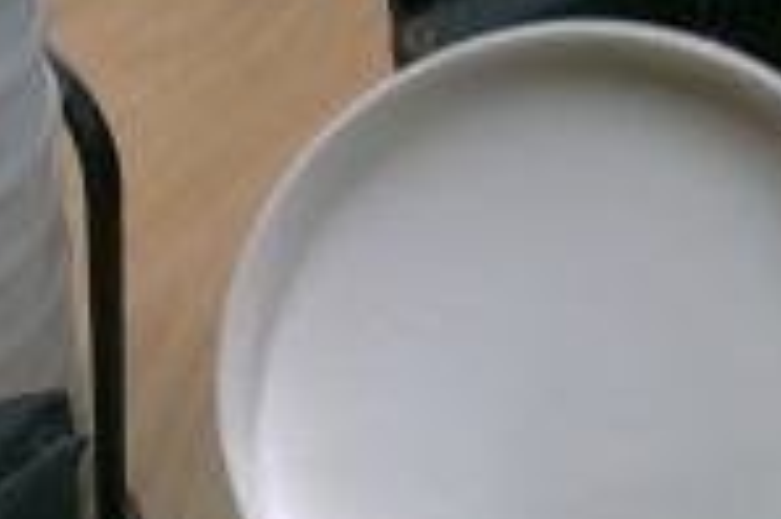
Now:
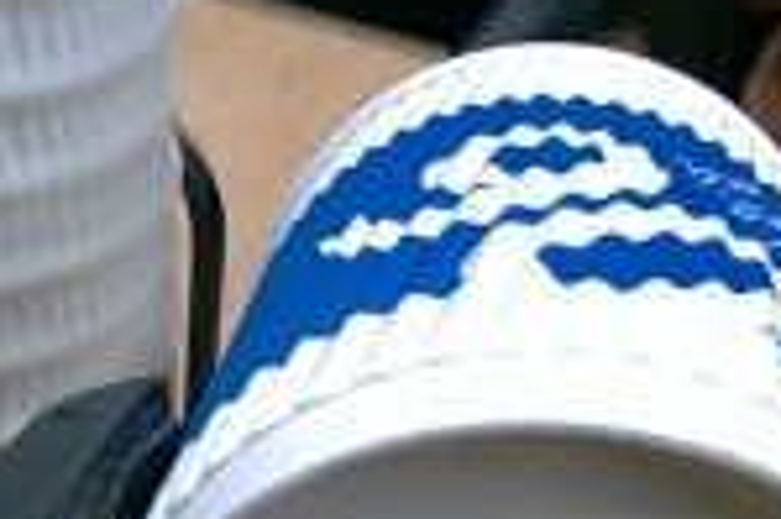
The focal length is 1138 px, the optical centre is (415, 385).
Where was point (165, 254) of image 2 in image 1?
[46, 200]
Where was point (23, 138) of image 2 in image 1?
out of view
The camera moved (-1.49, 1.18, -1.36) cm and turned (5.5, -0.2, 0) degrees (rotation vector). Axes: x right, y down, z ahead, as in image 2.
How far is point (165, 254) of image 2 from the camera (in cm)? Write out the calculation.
Same point in image 1: (46, 200)
Lens distortion: small
With the camera's turn undone = (46, 200) rotated by (-5.5, 0.2, 0) degrees = (54, 311)
Disparity in x = 54 − 165 = -111 px
Pixels from centre = 54 − 415 = -361 px
Depth = (focal length × move right − pixels from centre × move ahead) / disparity = (1138 × (-1.49) − (-361) × (-1.36)) / (-111) = (-1695.62 − 490.96) / (-111) = -2186.58 / (-111) = 19.7 cm
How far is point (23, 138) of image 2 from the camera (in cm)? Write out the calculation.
Same point in image 1: out of view, so can't triangulate
Depth by eye ≈ 15.3 cm
